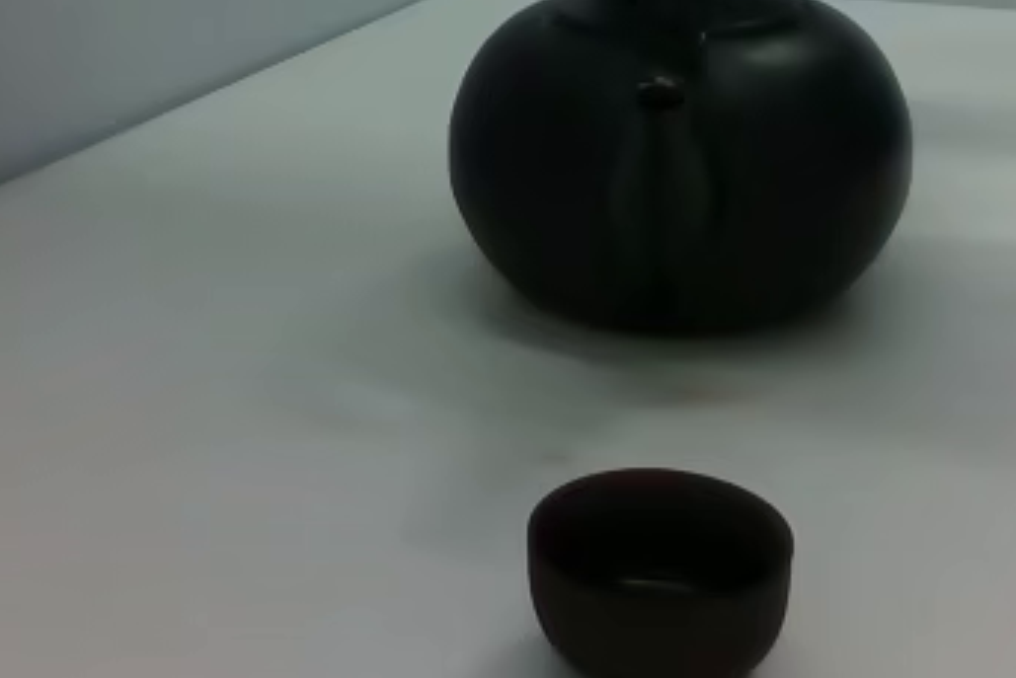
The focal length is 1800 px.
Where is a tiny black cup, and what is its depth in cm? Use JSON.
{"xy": [659, 566], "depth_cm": 37.7}
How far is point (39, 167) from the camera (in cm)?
69.8
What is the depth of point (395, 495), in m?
0.43
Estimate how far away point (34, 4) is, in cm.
68.3
